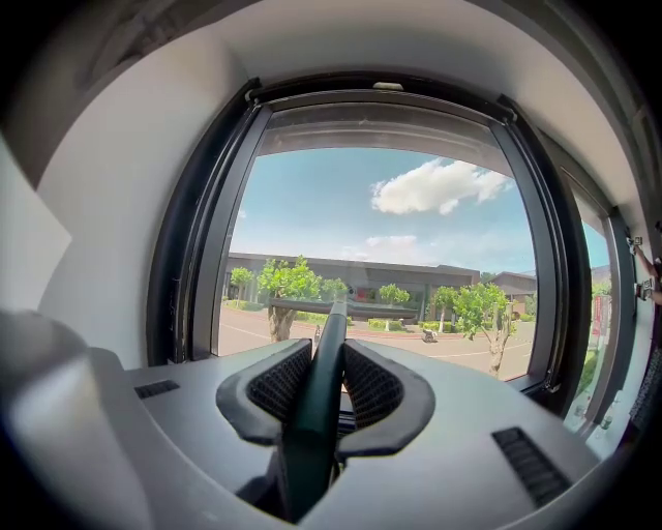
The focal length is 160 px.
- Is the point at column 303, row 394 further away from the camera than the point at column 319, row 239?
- no
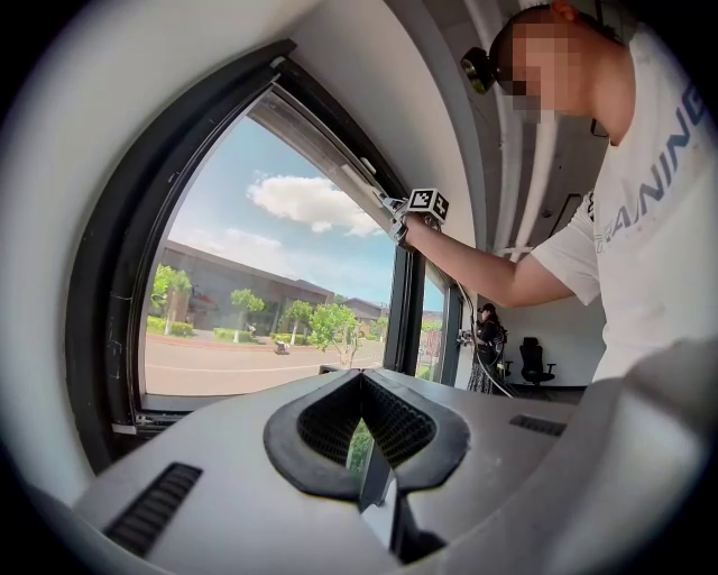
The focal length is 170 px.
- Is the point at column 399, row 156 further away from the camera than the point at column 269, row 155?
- yes
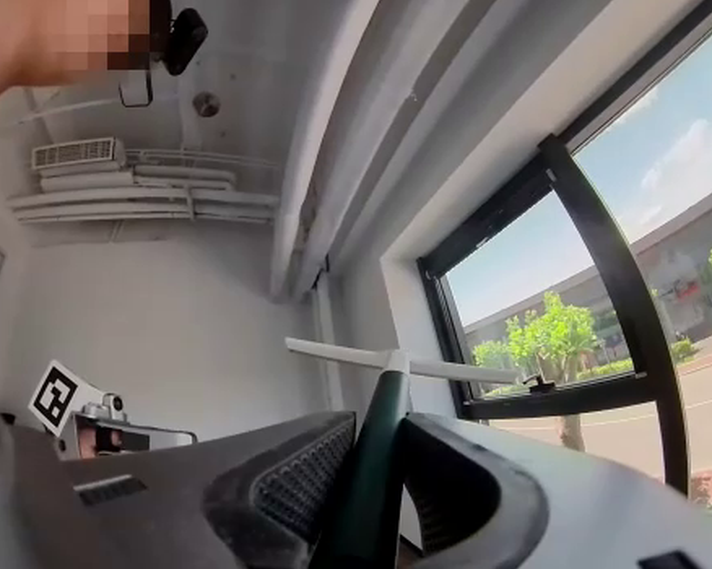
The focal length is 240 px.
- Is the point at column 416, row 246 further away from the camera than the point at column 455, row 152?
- yes
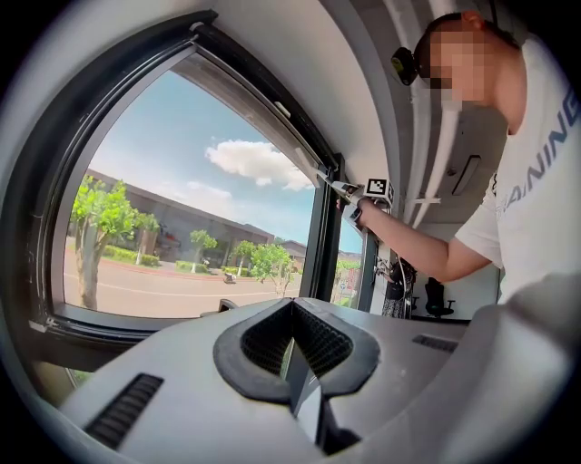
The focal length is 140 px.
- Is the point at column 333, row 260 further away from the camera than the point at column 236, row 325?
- yes
